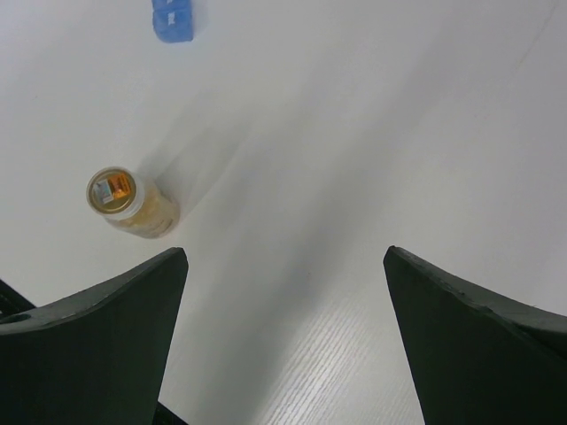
the bottle at column 130, row 203_width (cm) = 4.6
the lid at column 111, row 190 width (cm) = 3.7
Distance (the lid at column 111, row 190, the bottle at column 130, row 203) (cm) = 1.8
camera-to-bottle at column 130, row 203 distance (cm) = 26.0
